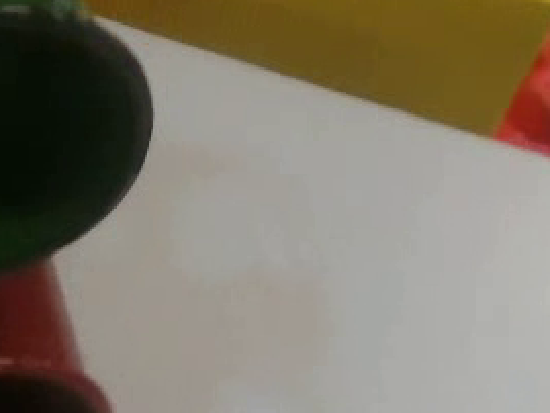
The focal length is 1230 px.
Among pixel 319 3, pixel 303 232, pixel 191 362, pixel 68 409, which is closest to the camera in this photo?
pixel 68 409

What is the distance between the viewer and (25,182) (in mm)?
363

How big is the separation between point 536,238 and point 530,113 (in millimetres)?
430

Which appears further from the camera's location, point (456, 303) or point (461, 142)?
point (461, 142)

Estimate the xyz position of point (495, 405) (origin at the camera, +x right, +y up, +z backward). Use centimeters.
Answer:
(10.1, -9.2, -58.1)

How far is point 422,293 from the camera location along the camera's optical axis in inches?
24.19

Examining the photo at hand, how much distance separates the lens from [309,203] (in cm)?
63.5

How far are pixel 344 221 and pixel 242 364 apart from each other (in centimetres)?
10.7

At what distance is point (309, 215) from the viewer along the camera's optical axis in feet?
2.064

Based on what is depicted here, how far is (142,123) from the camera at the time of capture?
0.333m

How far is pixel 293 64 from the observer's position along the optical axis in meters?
1.032

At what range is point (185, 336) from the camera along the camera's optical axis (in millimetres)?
566

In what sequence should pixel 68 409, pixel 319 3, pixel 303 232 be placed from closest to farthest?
pixel 68 409, pixel 303 232, pixel 319 3

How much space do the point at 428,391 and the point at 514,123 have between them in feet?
1.758

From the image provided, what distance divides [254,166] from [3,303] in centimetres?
25.9

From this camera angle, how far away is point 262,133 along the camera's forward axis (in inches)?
25.90

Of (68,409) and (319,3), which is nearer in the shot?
(68,409)

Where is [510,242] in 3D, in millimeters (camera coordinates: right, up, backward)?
(119, -19, -649)

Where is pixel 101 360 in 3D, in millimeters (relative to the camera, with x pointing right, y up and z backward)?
(-77, -69, -546)

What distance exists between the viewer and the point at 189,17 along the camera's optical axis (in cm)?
101.9

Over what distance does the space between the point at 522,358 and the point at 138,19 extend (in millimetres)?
536
